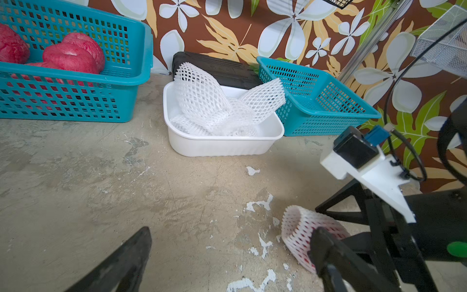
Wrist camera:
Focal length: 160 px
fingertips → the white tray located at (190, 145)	198 millimeters
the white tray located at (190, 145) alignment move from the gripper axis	70 millimeters left, 37 millimeters down
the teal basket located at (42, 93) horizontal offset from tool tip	261 millimeters left
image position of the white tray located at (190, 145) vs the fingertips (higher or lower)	higher
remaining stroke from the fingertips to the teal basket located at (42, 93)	168 millimeters
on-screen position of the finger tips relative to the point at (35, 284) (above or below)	above
